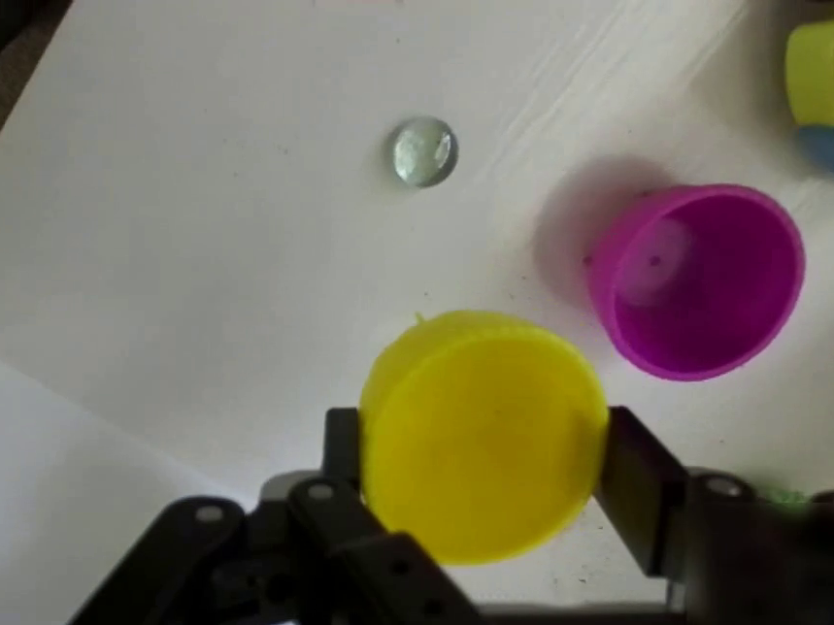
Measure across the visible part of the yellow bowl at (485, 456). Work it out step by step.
True size ≈ 6.0 cm
Edge pixels: (483, 311), (483, 563)
Size in pixels = 563 − 311 = 252 px
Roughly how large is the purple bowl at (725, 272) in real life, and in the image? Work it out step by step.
True size ≈ 6.1 cm
Edge pixels: (657, 191), (743, 364)
Size in pixels = √((743 − 657)² + (364 − 191)²) = 193 px
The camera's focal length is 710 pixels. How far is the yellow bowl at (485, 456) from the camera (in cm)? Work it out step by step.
Depth = focal length × true size ÷ size in pixels = 710 × 6.0 ÷ 252 = 16.9 cm
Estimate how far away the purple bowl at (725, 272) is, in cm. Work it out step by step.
Depth = focal length × true size ÷ size in pixels = 710 × 6.1 ÷ 193 = 22.4 cm
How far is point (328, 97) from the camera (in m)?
0.216
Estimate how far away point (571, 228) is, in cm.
23.9
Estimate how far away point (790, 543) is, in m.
0.111
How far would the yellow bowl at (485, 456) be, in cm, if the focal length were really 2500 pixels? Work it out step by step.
Depth = focal length × true size ÷ size in pixels = 2500 × 6.0 ÷ 252 = 59.5 cm
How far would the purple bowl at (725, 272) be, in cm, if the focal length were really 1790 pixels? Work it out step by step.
Depth = focal length × true size ÷ size in pixels = 1790 × 6.1 ÷ 193 = 56.6 cm
